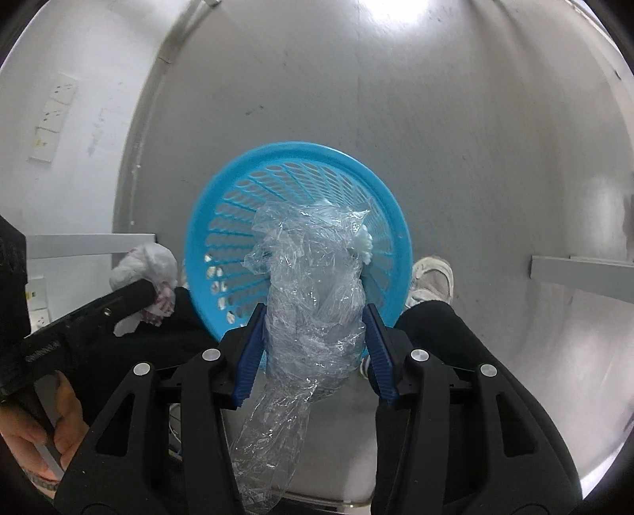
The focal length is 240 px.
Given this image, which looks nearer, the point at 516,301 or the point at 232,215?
the point at 232,215

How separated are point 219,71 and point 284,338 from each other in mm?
779

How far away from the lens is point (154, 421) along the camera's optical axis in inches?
1.81

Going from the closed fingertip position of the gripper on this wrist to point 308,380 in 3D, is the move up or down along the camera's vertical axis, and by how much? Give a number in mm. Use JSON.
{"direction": "down", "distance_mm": 27}

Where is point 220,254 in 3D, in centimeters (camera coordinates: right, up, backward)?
(-13.1, -0.5, -32.4)

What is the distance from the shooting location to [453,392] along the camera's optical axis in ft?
0.198

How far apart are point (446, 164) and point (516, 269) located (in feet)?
0.898

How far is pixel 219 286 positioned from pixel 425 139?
0.471 metres

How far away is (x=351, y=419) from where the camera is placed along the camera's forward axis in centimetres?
47.7

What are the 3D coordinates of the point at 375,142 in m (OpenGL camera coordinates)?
(0.125, 0.223, -0.456)

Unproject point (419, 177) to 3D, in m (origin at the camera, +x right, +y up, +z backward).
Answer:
(0.208, 0.147, -0.438)

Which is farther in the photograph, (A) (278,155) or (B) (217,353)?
(A) (278,155)

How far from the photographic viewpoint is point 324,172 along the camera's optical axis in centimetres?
27.6

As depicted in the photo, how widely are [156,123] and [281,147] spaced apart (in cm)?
68.2

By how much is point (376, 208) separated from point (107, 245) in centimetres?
58.9

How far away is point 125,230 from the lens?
61.4 cm

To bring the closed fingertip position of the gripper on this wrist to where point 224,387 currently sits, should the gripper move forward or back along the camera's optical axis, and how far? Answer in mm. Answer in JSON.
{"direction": "back", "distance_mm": 65}

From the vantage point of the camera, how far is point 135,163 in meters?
0.606

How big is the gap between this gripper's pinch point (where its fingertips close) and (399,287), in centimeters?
12.7

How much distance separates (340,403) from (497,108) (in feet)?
2.604

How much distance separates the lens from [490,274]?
1.331 feet

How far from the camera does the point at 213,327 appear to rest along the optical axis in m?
0.273

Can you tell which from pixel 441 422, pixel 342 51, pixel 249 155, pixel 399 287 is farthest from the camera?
pixel 342 51

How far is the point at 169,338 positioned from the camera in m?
0.331

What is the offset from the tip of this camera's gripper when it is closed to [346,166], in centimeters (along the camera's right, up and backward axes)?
(3.0, 12.0, -10.0)

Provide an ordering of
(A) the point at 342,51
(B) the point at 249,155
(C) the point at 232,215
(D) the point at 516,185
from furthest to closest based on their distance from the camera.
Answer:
(A) the point at 342,51
(D) the point at 516,185
(C) the point at 232,215
(B) the point at 249,155

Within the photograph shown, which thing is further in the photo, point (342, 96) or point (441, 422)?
point (342, 96)
